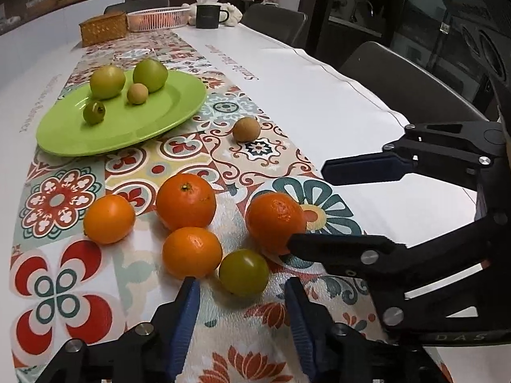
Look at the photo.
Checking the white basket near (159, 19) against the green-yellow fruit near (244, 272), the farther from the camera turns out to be the white basket.
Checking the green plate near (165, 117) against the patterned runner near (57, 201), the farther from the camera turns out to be the green plate.
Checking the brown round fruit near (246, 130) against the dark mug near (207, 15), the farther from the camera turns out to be the dark mug.
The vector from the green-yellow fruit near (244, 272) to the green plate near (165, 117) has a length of 192 millimeters.
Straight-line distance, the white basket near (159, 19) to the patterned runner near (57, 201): 834 millimeters.
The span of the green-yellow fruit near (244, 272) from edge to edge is 29 millimeters.
